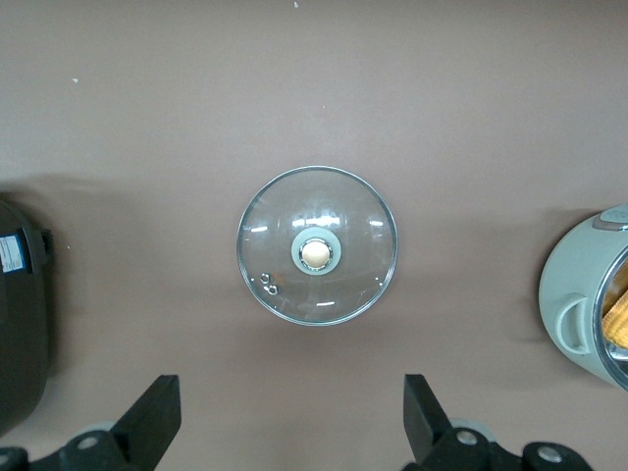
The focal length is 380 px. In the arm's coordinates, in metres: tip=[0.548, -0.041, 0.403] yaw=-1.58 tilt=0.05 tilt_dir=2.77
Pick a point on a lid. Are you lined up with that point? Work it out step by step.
Lid: at (317, 235)
Spot straight below the gripper: (314, 250)
Offset right in the picture: about 0.004 m
Offset up in the picture: about 0.017 m
Picture right, in the arm's axes = (cos(yaw), sin(yaw)) = (cos(-1.58), sin(-1.58)) = (-0.009, -1.000)
Picture up, in the arm's axes = (-sin(yaw), cos(yaw)) = (1.000, -0.009)
Move = offset right * picture right + offset up * picture up = 0.004 * (-0.009, -1.000) + 0.017 * (1.000, -0.009) = (0.017, -0.004) m
Goal = tip + move = (0.548, -0.041) + (0.017, -0.004) = (0.565, -0.045) m
Length of the move = sqrt(0.017^2 + (-0.004)^2) = 0.017 m
Lined up (within 0.02 m)? 0.017 < 0.02, so yes
